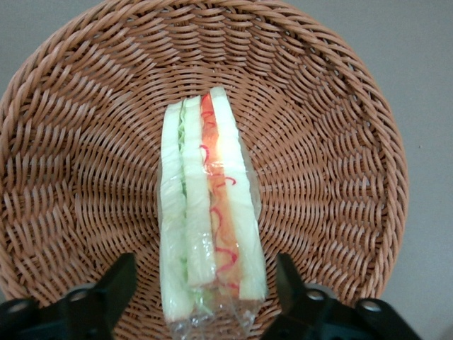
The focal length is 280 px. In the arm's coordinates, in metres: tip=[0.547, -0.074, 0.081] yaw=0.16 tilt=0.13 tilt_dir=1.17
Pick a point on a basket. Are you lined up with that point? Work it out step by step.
Basket: at (85, 102)
Where the gripper would land: (208, 261)
Gap right in the image ~ -0.092 m
Gap up in the image ~ 0.104 m
Image right, in the arm's axes = (cos(yaw), sin(yaw)) = (cos(0.16), sin(0.16)) = (0.987, 0.159)
Image up, in the arm's axes = (-sin(yaw), cos(yaw)) = (-0.159, 0.987)
Move = gap right * image right + gap up * image up = -0.092 * (0.987, 0.159) + 0.104 * (-0.159, 0.987) = (-0.107, 0.088) m
Goal = tip + move = (0.547, -0.074) + (-0.107, 0.088) = (0.440, 0.014) m
Length of the move = sqrt((-0.107)**2 + 0.088**2) = 0.139 m
Lined up (within 0.02 m)? 0.139 >= 0.02, so no
